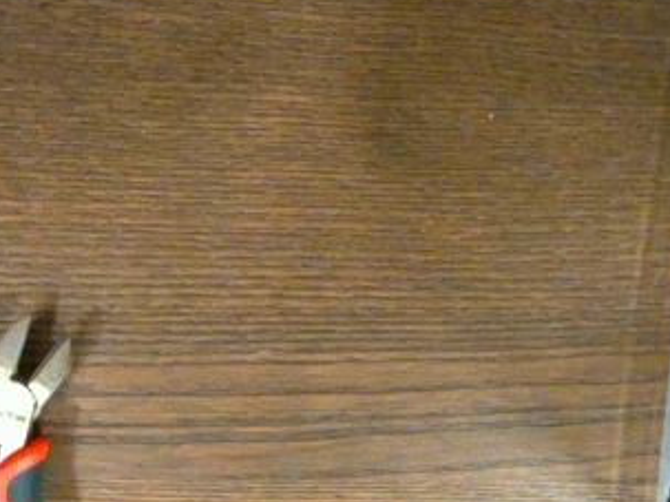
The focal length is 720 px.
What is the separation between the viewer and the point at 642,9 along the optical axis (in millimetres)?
186

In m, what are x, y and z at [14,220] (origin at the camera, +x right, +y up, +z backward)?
(-0.079, 0.008, -0.178)

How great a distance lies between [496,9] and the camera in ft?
0.602

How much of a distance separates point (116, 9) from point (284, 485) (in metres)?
0.127

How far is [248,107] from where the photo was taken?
0.180 meters

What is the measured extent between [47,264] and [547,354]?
0.128m

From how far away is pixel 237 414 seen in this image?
181mm

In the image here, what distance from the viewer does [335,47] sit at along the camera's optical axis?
18.1cm

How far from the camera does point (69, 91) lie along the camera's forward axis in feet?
0.583

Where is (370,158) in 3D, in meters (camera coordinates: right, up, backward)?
(0.009, 0.024, -0.182)

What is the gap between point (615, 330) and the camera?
0.613 ft

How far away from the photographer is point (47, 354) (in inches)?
7.00

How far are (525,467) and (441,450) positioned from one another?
22 mm

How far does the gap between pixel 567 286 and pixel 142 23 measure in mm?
127

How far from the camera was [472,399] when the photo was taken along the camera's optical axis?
0.185 metres

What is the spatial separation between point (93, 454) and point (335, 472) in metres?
0.060

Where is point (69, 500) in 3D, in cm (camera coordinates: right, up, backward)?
(-6.5, -6.2, -17.9)

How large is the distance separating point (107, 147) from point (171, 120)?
0.056 ft
